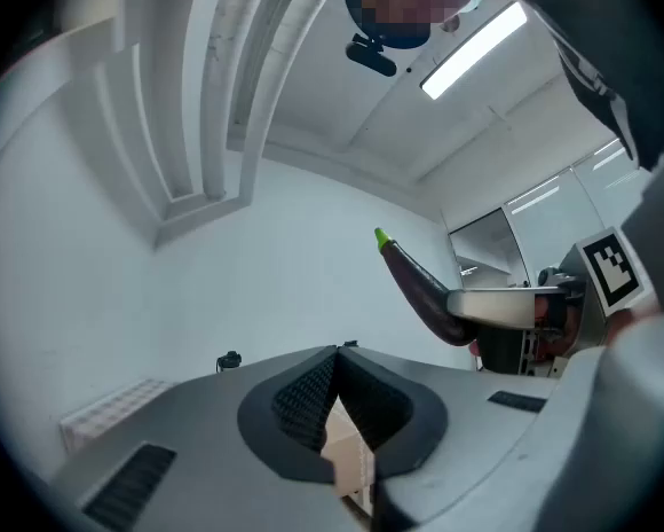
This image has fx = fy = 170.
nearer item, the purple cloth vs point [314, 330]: Not in view
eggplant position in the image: [417, 291]
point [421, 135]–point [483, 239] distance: 1.92 meters
